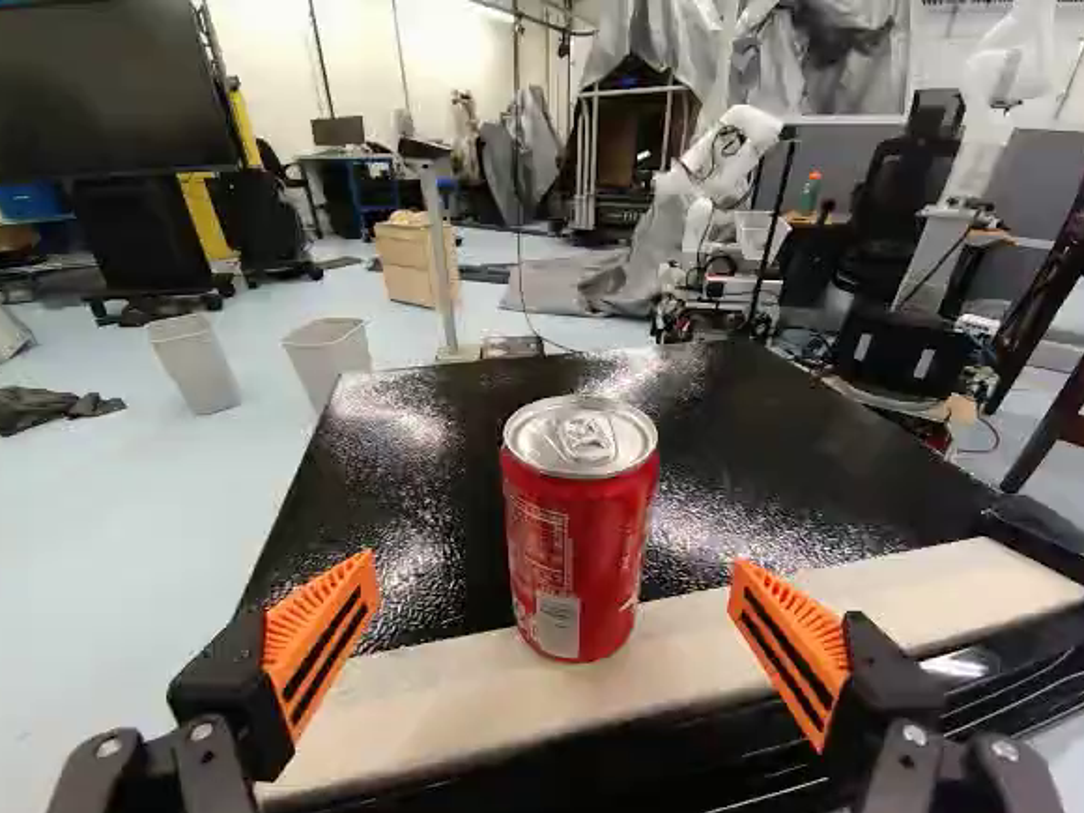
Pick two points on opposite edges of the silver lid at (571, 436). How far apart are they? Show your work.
Physical span ≈ 5.3 cm
Opposite edges: (505, 436), (656, 436)
Span in the image = 656 - 505 = 151 px
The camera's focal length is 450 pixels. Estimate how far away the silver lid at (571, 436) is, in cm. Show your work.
Depth = focal length × physical span / span in the image = 450 × 5.3 / 151 = 15.8 cm
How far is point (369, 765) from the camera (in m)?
0.168
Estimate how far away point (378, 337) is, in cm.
295.9
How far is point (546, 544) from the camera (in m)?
0.157
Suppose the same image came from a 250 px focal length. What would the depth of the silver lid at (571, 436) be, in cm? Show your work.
Depth = focal length × physical span / span in the image = 250 × 5.3 / 151 = 8.8 cm
